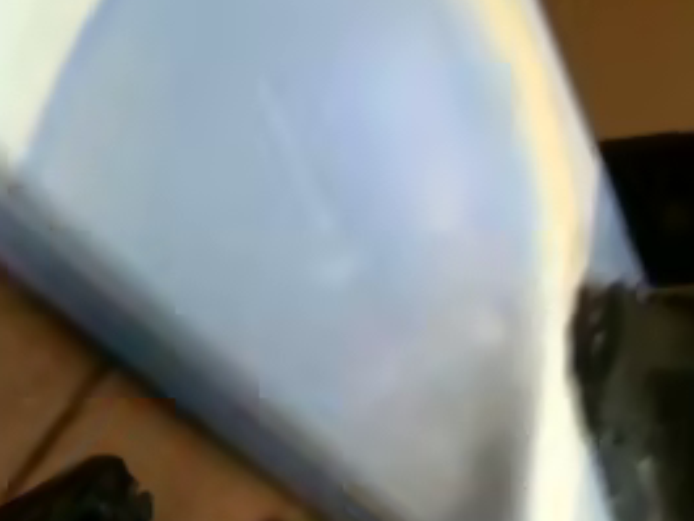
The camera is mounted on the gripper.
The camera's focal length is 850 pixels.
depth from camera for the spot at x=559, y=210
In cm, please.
About 12.0 cm from the camera.
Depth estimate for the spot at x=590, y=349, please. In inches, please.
About 5.0 in from the camera.
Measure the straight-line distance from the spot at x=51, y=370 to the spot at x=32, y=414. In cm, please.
I'd say 2.4 cm.
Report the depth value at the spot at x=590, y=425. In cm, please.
12.8 cm or so.
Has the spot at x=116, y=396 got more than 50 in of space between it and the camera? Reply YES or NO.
NO
